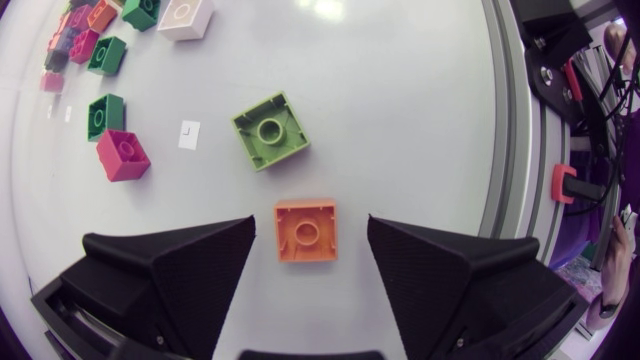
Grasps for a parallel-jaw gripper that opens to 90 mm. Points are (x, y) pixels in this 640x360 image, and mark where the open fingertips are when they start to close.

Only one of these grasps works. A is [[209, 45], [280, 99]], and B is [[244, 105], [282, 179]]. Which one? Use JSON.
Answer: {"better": "B", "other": "finger_hits_object"}

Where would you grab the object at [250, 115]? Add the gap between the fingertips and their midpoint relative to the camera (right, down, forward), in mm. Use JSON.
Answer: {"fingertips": [[235, 157], [316, 112]], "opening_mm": 54, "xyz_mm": [-20, -16, 128]}

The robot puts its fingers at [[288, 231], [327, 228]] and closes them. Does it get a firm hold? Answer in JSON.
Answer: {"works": false, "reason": "too_narrow"}

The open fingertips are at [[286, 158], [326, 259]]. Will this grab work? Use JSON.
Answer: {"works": false, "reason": "blocked"}

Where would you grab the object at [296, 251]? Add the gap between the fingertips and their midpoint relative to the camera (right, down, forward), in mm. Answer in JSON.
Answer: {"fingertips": [[262, 225], [353, 222]], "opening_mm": 53, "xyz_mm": [-2, 36, 128]}

